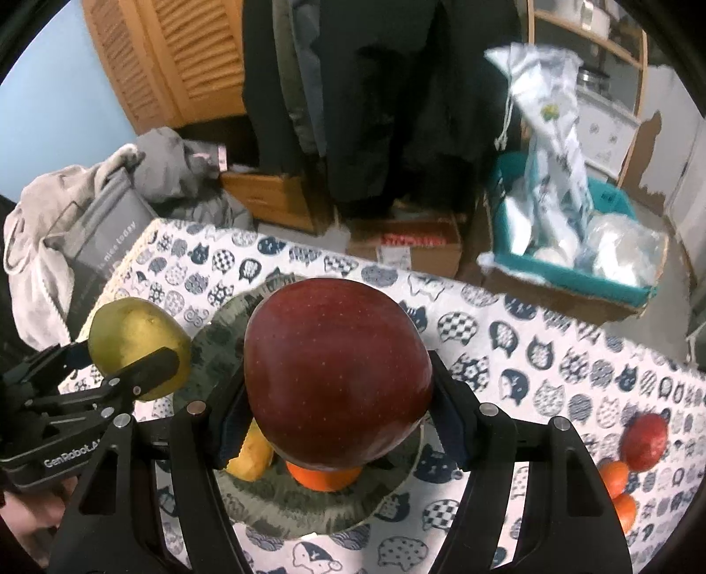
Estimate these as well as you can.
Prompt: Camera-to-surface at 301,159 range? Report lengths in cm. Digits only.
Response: 48.8

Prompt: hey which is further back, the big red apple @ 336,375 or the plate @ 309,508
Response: plate

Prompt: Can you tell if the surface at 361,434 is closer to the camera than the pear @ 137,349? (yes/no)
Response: yes

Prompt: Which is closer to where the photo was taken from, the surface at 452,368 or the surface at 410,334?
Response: surface at 410,334

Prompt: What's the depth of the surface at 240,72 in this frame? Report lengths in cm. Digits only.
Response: 43.1

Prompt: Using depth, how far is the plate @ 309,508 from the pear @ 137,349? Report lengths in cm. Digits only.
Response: 20.1

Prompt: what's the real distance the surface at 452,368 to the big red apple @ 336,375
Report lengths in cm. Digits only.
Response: 19.3

